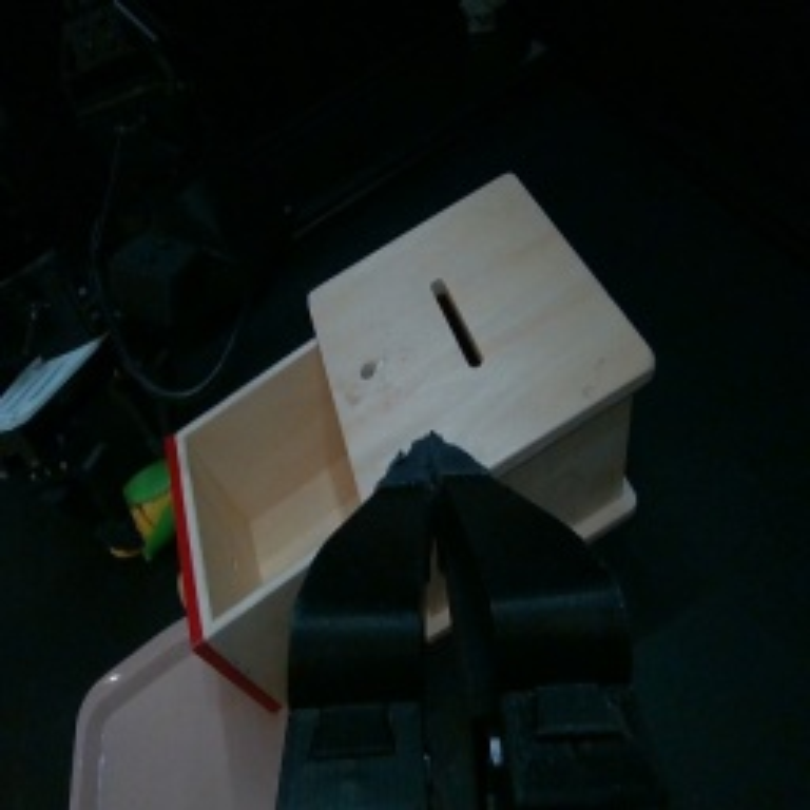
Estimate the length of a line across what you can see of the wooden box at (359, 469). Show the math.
Physical size ≈ 24.8 cm
Edge pixels: (184, 575), (618, 314)
Apparent size = √((618 − 184)² + (575 − 314)²) = 506 px
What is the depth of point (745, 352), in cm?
34.5
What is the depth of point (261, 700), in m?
0.286
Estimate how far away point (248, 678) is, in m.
0.269
